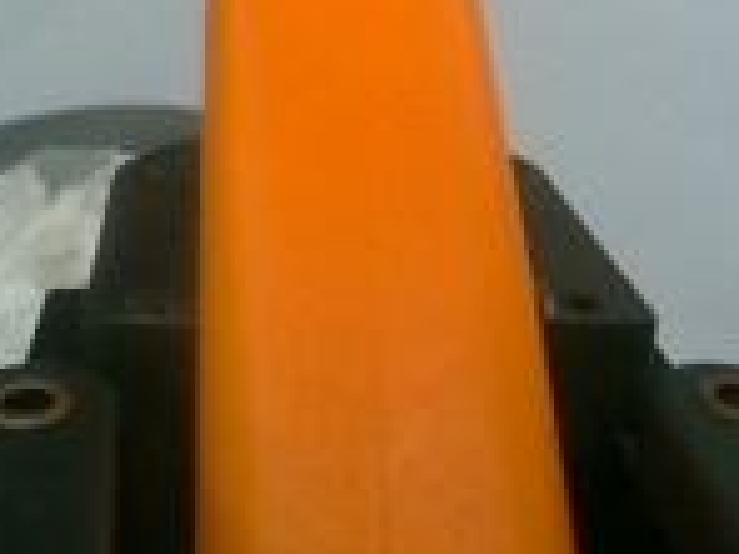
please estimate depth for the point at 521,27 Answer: Roughly 29.9 cm.
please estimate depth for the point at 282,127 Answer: Roughly 8.2 cm.
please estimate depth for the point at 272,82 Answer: Roughly 8.4 cm.
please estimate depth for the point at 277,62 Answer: Roughly 8.4 cm.
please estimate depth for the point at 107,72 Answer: Roughly 33.4 cm.
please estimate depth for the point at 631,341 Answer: Roughly 8.2 cm.
